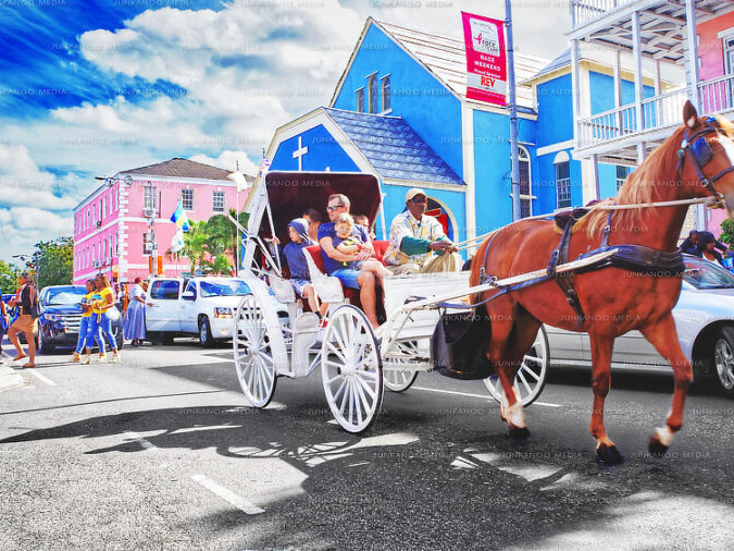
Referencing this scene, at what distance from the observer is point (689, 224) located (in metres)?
20.0

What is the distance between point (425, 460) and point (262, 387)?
114 inches

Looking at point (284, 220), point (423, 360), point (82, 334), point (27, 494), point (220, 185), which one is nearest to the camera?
point (27, 494)

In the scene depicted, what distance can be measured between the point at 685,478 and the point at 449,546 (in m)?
1.79

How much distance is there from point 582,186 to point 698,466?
765 inches

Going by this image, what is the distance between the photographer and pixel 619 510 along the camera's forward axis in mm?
3360

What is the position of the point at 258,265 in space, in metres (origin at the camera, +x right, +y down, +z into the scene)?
(-1.40, -0.13, 8.39)

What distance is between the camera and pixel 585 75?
22.8m

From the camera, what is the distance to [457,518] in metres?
3.34

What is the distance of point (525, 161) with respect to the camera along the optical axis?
78.9 ft

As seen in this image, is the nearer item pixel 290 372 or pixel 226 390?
pixel 290 372

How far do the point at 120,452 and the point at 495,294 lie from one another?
10.8ft

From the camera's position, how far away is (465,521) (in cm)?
331

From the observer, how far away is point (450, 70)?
24.7 m

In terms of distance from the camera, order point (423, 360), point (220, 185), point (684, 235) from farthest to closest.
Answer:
point (220, 185) → point (684, 235) → point (423, 360)

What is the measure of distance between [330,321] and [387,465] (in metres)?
1.92

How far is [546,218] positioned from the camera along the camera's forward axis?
5.25m

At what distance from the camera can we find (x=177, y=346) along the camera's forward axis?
60.3 feet

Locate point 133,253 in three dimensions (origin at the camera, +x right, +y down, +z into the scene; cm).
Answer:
(-1834, -176, 5187)

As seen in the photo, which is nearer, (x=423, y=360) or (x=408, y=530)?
(x=408, y=530)

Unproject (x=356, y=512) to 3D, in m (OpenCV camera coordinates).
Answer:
(-0.06, 1.30, 3.55)

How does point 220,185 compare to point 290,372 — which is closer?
point 290,372

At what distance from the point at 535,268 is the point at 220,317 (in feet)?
43.0
